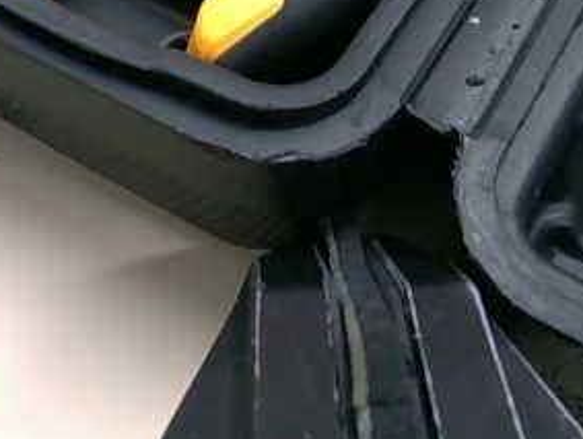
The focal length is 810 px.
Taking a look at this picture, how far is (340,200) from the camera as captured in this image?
0.297ft

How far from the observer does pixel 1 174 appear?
120mm

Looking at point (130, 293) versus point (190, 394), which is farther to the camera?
point (130, 293)

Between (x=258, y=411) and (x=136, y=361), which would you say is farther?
(x=136, y=361)

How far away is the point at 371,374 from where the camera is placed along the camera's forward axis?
64mm

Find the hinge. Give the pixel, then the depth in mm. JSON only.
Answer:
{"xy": [483, 52], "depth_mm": 93}

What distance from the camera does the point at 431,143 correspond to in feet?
0.290

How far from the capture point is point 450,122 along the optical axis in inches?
3.41

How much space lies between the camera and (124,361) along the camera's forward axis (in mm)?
105

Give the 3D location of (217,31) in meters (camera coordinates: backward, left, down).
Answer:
(-0.096, 0.009, -0.021)

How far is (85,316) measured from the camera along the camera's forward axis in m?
0.109

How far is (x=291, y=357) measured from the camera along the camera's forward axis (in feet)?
0.212

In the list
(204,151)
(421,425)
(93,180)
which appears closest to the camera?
(421,425)

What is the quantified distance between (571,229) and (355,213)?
0.029 m

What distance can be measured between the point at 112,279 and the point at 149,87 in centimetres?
3.3

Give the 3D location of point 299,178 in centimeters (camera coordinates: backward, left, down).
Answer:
(-8.4, -0.1, -0.4)

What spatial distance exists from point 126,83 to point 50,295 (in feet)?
0.118
